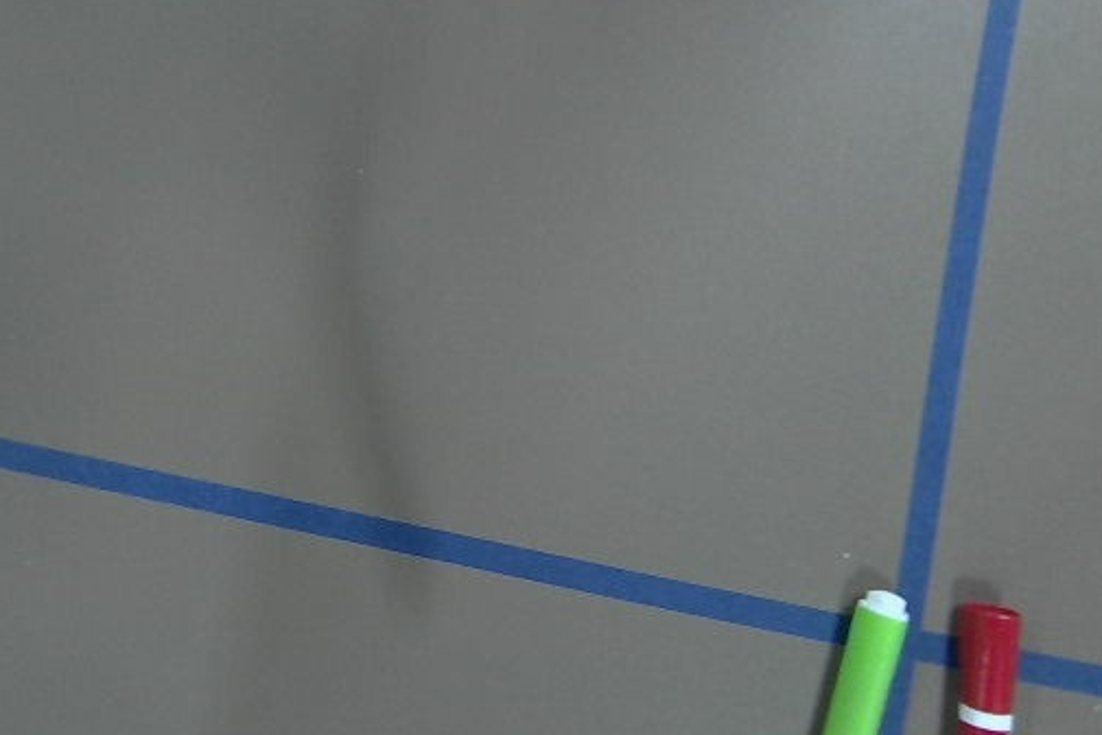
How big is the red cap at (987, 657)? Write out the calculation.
True size: about 3.3 cm
Edges: (984, 710), (991, 603)
Size in pixels = sqrt((991 - 984)^2 + (710 - 603)^2) = 107 px
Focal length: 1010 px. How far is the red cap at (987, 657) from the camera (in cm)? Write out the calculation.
Distance from the camera = focal length * true size / size in pixels = 1010 * 3.3 / 107 = 31.1 cm
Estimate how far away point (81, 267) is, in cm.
35.0
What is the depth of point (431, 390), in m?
0.342
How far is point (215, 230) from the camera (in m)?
0.348
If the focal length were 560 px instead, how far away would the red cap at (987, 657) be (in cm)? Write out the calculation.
Distance from the camera = focal length * true size / size in pixels = 560 * 3.3 / 107 = 17.3 cm
